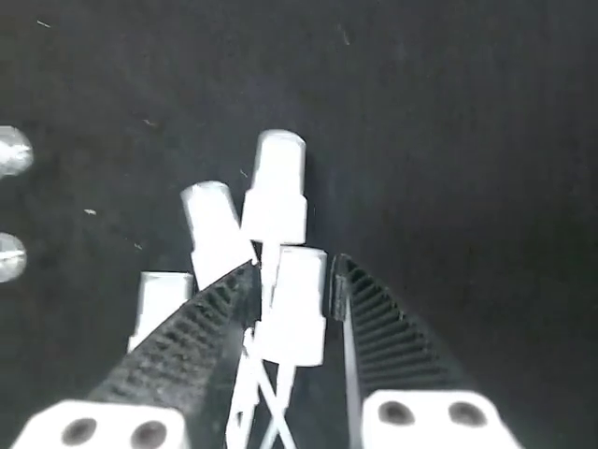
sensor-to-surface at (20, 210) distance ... 18.9 cm
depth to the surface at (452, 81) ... 17.9 cm
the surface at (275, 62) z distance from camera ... 18.7 cm
